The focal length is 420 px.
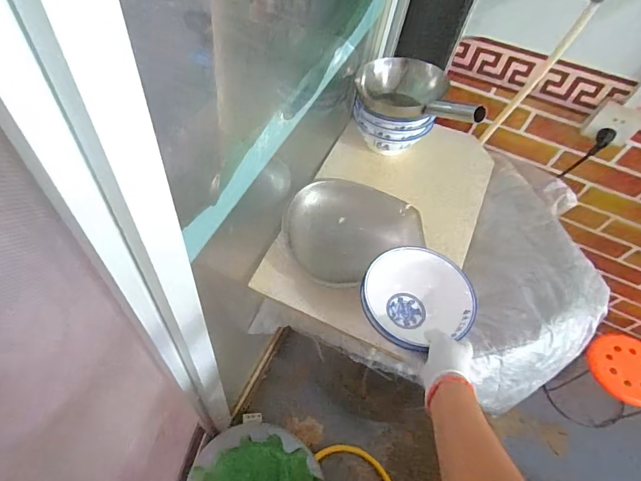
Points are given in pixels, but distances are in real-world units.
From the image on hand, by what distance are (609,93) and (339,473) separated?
127.0 cm

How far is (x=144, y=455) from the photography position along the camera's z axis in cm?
81.6

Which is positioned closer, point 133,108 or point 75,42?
point 75,42

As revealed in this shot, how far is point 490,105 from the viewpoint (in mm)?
1086

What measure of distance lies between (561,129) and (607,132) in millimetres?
95

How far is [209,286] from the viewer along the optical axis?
1.34m

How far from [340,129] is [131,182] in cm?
81.2

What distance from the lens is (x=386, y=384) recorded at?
1.43 metres

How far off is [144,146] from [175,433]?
935mm

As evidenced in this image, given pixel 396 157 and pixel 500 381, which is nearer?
pixel 500 381

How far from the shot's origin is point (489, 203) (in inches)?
38.96

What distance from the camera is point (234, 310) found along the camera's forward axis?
138.9 cm

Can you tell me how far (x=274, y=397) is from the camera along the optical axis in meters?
1.47

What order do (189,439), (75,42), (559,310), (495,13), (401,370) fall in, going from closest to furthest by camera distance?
(75,42) < (401,370) < (559,310) < (495,13) < (189,439)

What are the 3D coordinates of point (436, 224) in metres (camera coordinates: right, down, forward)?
(0.246, -0.032, 0.957)

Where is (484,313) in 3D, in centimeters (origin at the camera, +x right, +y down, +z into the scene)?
(31.5, 14.7, 86.4)

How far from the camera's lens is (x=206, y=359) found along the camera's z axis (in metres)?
0.75

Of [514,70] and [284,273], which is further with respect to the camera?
[514,70]

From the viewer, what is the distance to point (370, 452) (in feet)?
4.42

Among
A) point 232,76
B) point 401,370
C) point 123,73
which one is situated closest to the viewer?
point 123,73

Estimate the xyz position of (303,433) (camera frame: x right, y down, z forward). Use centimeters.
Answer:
(-6.7, 66.7, 140.0)

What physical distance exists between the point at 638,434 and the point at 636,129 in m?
1.00

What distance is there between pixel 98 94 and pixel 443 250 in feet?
2.55
